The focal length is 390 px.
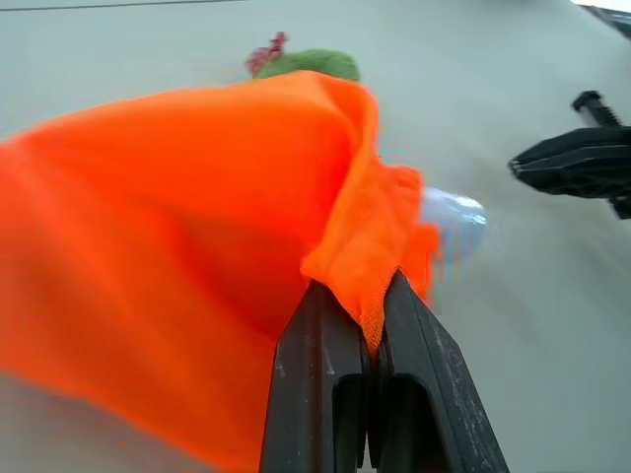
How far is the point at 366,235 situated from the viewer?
7.7 cm

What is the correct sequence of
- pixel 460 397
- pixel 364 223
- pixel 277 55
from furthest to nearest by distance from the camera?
pixel 277 55 → pixel 364 223 → pixel 460 397

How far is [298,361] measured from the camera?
0.06 m

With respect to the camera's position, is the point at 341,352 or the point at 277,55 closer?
the point at 341,352

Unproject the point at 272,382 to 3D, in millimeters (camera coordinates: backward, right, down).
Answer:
(-61, -7, 23)

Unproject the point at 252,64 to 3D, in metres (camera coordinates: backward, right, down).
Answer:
(-0.216, -0.035, -0.097)

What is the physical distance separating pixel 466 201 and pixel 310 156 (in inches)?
5.14

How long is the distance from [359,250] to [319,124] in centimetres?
4.1

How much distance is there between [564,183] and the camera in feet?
0.61

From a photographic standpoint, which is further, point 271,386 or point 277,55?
point 277,55

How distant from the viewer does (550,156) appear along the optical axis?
18.6 cm

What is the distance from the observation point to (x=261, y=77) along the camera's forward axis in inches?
8.23

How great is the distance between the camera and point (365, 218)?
0.08 metres

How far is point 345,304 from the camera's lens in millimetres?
68

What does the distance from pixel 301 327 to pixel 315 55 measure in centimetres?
19.4

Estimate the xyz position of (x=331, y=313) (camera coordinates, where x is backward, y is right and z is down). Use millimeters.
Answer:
(-69, 3, 13)

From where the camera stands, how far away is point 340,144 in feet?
0.32

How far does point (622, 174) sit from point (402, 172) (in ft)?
0.46

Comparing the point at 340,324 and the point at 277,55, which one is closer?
the point at 340,324

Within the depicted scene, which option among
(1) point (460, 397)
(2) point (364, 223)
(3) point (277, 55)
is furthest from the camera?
(3) point (277, 55)

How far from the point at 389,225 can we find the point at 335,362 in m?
0.03

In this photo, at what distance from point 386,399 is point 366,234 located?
1.21 inches

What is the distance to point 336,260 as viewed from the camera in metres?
0.07
